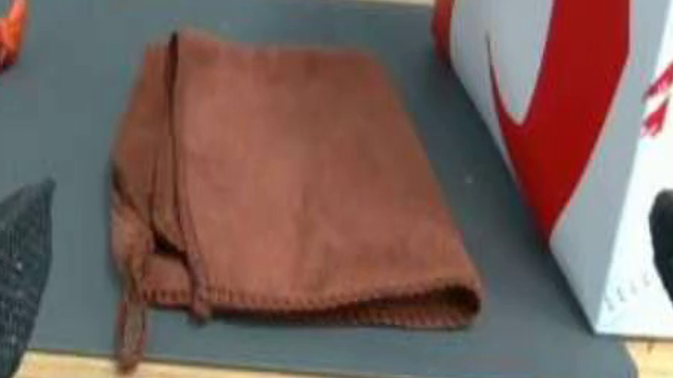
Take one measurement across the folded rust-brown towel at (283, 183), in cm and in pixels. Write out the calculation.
Actual size ≈ 16.5 cm
Edge pixels: (109, 206), (432, 165)
Size in pixels = √((432 - 109)² + (206 - 165)²) = 326 px
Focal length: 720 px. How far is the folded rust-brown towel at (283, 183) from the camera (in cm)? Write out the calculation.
Depth = focal length × actual size / size in pixels = 720 × 16.5 / 326 = 36.4 cm
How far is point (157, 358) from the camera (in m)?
0.274
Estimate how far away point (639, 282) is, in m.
0.301
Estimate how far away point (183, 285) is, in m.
0.294
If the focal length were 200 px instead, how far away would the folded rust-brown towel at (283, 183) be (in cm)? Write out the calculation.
Depth = focal length × actual size / size in pixels = 200 × 16.5 / 326 = 10.1 cm
